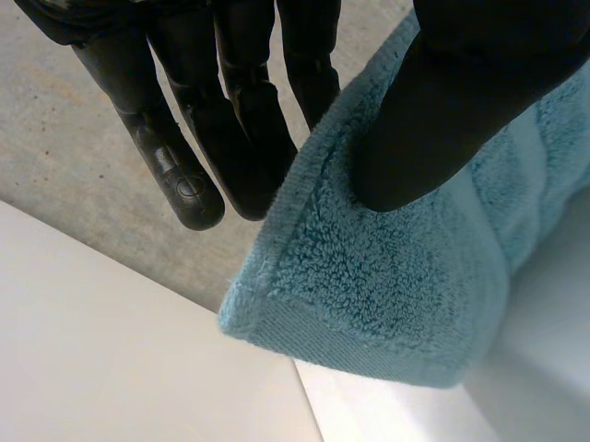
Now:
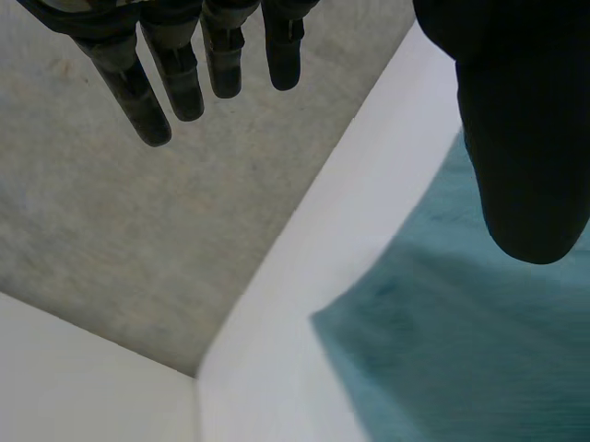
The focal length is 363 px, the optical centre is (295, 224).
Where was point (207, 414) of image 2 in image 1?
[308, 376]
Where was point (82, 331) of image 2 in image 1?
[205, 309]
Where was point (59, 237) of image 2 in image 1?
[186, 236]
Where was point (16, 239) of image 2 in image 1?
[156, 238]
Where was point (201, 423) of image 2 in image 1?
[303, 382]
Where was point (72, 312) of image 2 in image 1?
[195, 295]
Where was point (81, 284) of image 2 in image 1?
[202, 272]
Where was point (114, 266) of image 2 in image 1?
[227, 259]
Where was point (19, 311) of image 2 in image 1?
[164, 293]
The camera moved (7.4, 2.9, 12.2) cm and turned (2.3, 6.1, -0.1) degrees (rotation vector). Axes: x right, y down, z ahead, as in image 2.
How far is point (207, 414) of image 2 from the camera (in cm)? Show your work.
Match in image 1: (308, 376)
Lens distortion: small
Corrected for the turn = (308, 376) rotated by (-2.3, -6.1, 0.1) degrees = (269, 394)
Parallax in x = 269 − 207 = 62 px
Pixels from centre = 269 − 295 = -26 px
Depth = (focal length × move right − pixels from centre × move ahead) / parallax = (363 × 7.4 − (-26) × 12.2) / 62 = (2686.2 − (-317.2)) / 62 = 3003.4 / 62 = 48.4 cm
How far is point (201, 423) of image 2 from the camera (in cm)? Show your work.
Match in image 1: (303, 382)
Lens distortion: small
Corrected for the turn = (303, 382) rotated by (-2.3, -6.1, 0.1) degrees = (264, 400)
Parallax in x = 264 − 201 = 63 px
Pixels from centre = 264 − 295 = -31 px
Depth = (focal length × move right − pixels from centre × move ahead) / parallax = (363 × 7.4 − (-31) × 12.2) / 63 = (2686.2 − (-378.2)) / 63 = 3064.4 / 63 = 48.6 cm
